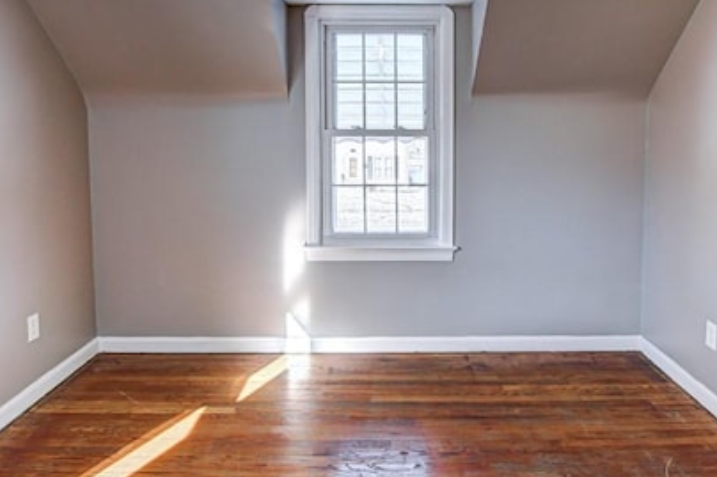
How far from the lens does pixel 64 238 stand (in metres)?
3.18

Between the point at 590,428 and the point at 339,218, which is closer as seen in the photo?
the point at 590,428

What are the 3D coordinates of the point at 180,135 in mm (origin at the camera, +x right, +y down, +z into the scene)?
(-1044, -605, 3440)

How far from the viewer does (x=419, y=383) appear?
10.3 feet

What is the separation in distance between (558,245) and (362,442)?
1.76 m

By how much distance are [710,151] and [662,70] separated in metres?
0.66

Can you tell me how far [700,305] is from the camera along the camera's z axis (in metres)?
2.91

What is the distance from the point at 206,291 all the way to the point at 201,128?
0.97 meters

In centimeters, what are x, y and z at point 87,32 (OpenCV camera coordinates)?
(-137, -104, 294)

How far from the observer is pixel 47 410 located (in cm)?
281

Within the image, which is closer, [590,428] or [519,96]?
[590,428]

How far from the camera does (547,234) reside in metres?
3.53

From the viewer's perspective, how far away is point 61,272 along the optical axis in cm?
315

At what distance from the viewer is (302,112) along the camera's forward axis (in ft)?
11.2

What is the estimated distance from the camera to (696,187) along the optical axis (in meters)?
2.91

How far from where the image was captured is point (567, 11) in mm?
2906

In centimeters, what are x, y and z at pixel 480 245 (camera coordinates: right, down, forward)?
(72, 4, 353)

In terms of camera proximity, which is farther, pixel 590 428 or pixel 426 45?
pixel 426 45

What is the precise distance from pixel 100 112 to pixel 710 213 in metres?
3.27

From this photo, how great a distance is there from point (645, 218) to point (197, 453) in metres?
2.77

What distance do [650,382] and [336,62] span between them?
2.46 m
